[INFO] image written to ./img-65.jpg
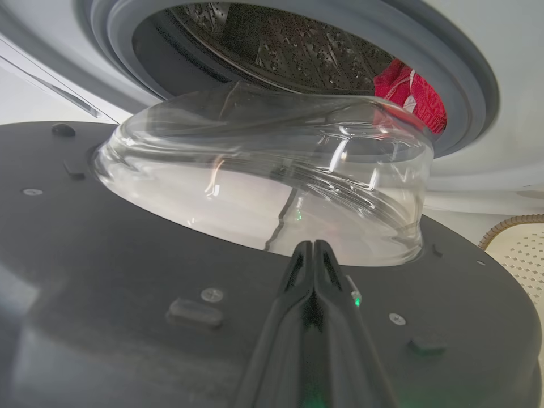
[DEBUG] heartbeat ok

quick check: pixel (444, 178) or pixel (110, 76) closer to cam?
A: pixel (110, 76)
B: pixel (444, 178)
A: pixel (110, 76)
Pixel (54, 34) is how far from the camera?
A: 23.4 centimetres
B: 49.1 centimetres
A: 23.4 centimetres
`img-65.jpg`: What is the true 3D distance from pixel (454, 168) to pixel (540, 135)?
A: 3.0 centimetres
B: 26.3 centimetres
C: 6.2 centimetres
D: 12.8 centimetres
D: 12.8 centimetres
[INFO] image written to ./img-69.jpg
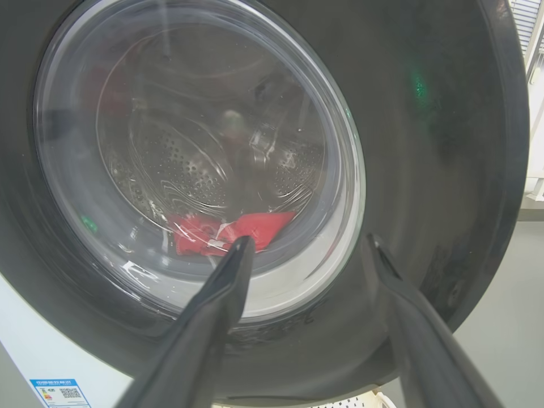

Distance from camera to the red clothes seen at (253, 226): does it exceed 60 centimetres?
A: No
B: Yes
A: No
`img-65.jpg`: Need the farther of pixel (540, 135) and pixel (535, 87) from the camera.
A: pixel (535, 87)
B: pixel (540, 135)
B: pixel (540, 135)
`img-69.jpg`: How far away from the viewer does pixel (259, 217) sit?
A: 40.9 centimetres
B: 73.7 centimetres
A: 40.9 centimetres
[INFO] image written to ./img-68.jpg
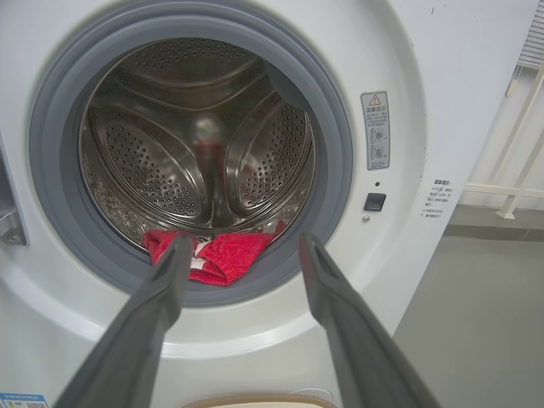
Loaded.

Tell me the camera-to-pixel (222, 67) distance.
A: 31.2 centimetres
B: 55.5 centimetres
B: 55.5 centimetres
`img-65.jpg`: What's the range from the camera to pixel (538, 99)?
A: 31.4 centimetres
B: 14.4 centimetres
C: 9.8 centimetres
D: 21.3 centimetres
B: 14.4 centimetres
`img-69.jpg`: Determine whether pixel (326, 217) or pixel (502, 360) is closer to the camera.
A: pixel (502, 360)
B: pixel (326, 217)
B: pixel (326, 217)
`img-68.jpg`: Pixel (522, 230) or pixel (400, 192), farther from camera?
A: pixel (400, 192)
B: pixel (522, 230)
B: pixel (522, 230)
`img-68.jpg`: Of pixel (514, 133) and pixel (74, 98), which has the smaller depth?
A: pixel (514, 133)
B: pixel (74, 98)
B: pixel (74, 98)
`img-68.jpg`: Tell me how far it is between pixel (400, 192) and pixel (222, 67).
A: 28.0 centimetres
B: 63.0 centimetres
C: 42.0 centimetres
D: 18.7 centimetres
C: 42.0 centimetres
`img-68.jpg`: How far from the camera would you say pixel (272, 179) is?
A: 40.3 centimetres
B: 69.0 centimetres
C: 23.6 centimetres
B: 69.0 centimetres
